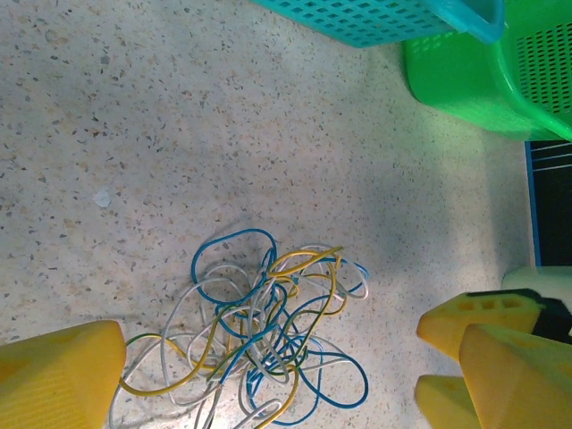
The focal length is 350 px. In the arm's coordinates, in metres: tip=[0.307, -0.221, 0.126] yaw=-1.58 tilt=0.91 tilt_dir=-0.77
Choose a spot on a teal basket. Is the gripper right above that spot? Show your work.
Teal basket: at (358, 22)
Going straight down, the gripper lands at: (145, 302)
Offset right in the image ≈ 0.120 m
Offset up in the image ≈ 0.189 m
Image right, in the arm's axes = (cos(yaw), sin(yaw)) = (cos(-1.58), sin(-1.58)) = (-0.009, -1.000)
Image up, in the arm's axes = (-sin(yaw), cos(yaw)) = (1.000, -0.009)
Move = offset right × image right + offset up × image up = 0.120 × (-0.009, -1.000) + 0.189 × (1.000, -0.009) = (0.188, -0.122) m
Target = tip + move = (0.307, -0.221) + (0.188, -0.122) = (0.495, -0.343) m
Length of the move = √(0.188² + (-0.122)²) = 0.224 m
Lined up (within 0.02 m)? 0.224 ≥ 0.02, so no
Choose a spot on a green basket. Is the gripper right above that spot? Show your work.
Green basket: at (509, 85)
Going straight down, the gripper lands at: (145, 302)
Offset right in the image ≈ 0.236 m
Offset up in the image ≈ 0.159 m
Image right, in the arm's axes = (cos(yaw), sin(yaw)) = (cos(-1.58), sin(-1.58)) = (-0.009, -1.000)
Image up, in the arm's axes = (-sin(yaw), cos(yaw)) = (1.000, -0.009)
Move = offset right × image right + offset up × image up = 0.236 × (-0.009, -1.000) + 0.159 × (1.000, -0.009) = (0.157, -0.237) m
Target = tip + move = (0.307, -0.221) + (0.157, -0.237) = (0.464, -0.458) m
Length of the move = √(0.157² + (-0.237)²) = 0.284 m
Lined up (within 0.02 m)? 0.284 ≥ 0.02, so no
